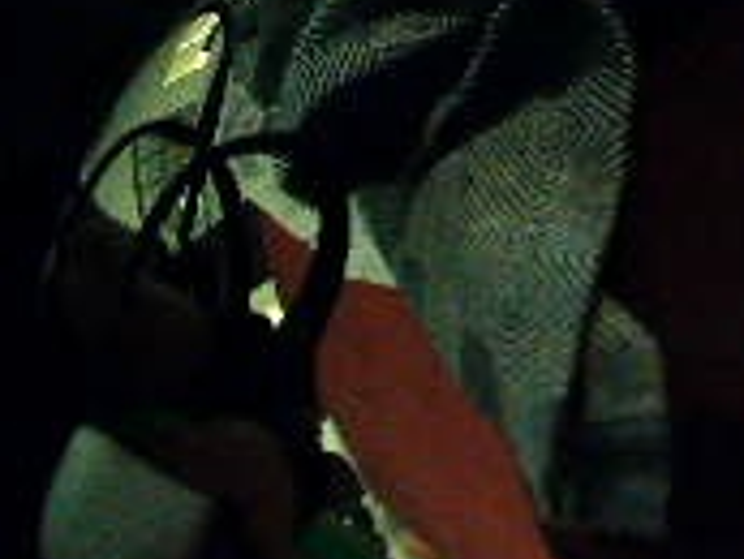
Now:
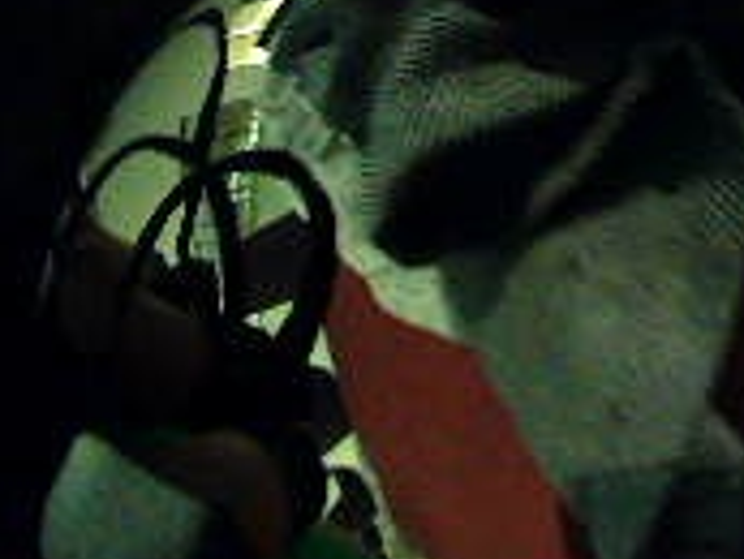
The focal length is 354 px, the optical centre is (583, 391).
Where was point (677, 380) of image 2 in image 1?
[568, 272]
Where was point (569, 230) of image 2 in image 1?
[465, 149]
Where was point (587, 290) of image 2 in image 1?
[482, 201]
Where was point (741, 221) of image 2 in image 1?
[618, 105]
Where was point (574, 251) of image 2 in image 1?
[471, 169]
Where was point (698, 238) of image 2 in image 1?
[580, 130]
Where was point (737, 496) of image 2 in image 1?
[654, 394]
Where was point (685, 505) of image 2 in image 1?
[598, 413]
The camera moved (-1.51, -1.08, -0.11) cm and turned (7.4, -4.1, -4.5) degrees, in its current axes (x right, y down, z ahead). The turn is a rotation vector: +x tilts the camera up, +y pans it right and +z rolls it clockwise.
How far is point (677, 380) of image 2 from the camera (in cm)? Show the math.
Same point in image 1: (568, 272)
Lens distortion: small
Without the rotation = (568, 272) rotated by (-7.4, 4.1, 4.5) degrees = (601, 321)
Parallax in x = 601 - 677 = -76 px
Pixels from centre = 601 - 583 = 18 px
Depth = (focal length × move right - pixels from centre × move ahead) / parallax = (354 × (-1.51) - 18 × (-0.11)) / (-76) = (-534.54 - (-1.98)) / (-76) = -532.56 / (-76) = 7.0 cm
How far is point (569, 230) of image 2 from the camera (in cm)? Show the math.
Same point in image 1: (465, 149)
Lens distortion: too large to triangulate
Estimated depth ≈ 7.1 cm
